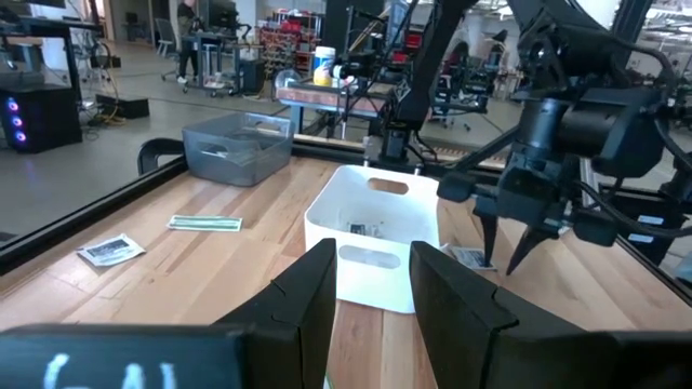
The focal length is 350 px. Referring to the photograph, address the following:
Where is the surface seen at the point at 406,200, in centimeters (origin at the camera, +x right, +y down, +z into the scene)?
(8.1, 0.2, 49.0)

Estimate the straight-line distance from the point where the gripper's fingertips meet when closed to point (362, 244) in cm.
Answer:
20.6

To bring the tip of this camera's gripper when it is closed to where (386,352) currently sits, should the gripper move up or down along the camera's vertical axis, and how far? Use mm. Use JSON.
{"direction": "down", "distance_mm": 112}

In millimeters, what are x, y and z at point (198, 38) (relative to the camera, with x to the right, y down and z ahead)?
(-1850, -1981, 4296)

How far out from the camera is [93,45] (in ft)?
13.000

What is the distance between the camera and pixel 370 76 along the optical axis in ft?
5.773

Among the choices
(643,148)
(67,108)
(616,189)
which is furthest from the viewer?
(67,108)

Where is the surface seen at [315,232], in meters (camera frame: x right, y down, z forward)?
(-0.030, 0.031, 0.320)

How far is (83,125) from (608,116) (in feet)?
14.452

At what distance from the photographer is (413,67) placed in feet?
2.084

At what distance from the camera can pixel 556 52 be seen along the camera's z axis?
0.338 metres

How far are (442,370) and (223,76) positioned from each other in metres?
4.927

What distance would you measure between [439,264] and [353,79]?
1.808 meters

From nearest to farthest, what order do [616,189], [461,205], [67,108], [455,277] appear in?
1. [455,277]
2. [461,205]
3. [616,189]
4. [67,108]

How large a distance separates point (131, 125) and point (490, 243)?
4.226 metres

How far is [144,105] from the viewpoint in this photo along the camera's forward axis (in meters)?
3.938

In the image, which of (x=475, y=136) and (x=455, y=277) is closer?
(x=455, y=277)

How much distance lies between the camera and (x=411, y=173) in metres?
0.728

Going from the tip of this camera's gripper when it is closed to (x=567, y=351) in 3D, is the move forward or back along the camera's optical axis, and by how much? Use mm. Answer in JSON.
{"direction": "back", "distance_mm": 66}

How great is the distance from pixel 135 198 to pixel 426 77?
1.698 ft

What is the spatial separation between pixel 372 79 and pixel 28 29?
144.52 inches

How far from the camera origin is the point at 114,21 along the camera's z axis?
4.530 m

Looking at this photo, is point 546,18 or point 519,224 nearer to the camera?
point 546,18

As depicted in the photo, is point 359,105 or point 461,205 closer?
point 461,205

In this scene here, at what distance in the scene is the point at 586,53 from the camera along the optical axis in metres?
0.342

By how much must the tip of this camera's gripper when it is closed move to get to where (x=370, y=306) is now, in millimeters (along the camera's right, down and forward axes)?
(12, 88, 240)

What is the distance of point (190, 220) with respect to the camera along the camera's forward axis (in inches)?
18.36
